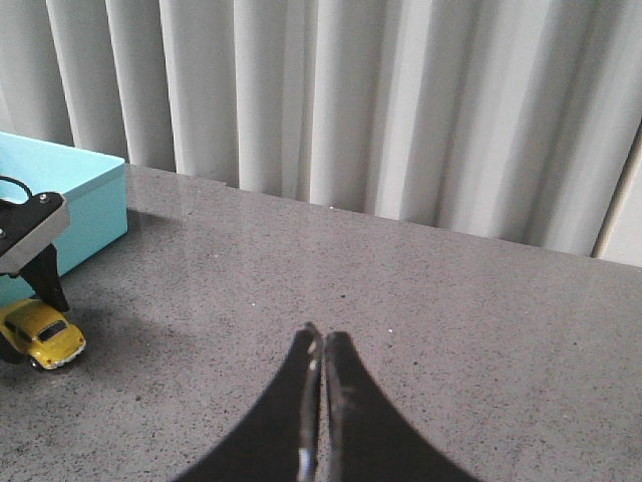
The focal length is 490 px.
Pixel (62,62) nearer to the lens than pixel (195,241)? Answer yes or no. No
What distance is there between pixel (294,358) and pixel (625,236), in centimeters? Number only. 68.6
Estimate the distance between the camera and pixel (435,305). (Unit: centimeters) Number only. 56.7
